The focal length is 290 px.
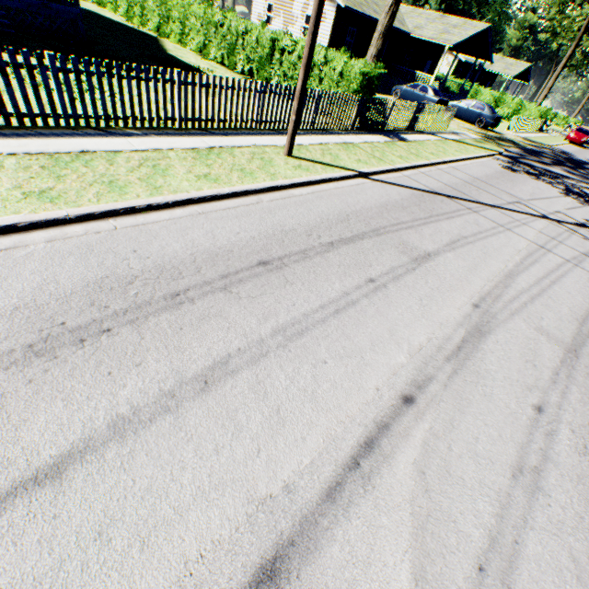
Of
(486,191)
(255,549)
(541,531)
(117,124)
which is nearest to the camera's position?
(255,549)

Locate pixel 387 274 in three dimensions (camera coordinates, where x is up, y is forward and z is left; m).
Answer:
(0.34, 5.07, -1.61)

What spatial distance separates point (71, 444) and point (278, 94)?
33.2ft

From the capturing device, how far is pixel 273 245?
4934 mm

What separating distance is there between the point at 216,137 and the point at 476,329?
295 inches

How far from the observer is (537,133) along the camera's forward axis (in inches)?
1281

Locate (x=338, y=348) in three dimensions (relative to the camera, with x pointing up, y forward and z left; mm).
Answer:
(-659, 3605, -535)

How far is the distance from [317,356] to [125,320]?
85.5 inches

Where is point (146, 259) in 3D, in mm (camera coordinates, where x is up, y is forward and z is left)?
(466, 3980, 1996)

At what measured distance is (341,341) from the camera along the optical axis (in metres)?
3.70

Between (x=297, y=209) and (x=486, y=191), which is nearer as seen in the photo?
(x=297, y=209)

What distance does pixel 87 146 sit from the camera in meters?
5.74

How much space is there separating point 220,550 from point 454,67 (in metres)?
60.5

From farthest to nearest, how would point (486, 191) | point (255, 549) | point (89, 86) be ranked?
1. point (486, 191)
2. point (89, 86)
3. point (255, 549)

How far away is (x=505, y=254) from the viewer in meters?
6.85

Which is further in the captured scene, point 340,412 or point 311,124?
point 311,124

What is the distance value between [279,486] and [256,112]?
32.1 ft

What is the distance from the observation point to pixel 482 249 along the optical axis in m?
6.73

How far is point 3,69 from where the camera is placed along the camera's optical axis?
5211mm

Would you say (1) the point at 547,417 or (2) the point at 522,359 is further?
(2) the point at 522,359

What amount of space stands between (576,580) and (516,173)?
54.4 feet

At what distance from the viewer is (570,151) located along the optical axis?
27812 millimetres

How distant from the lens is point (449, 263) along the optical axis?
5879 mm
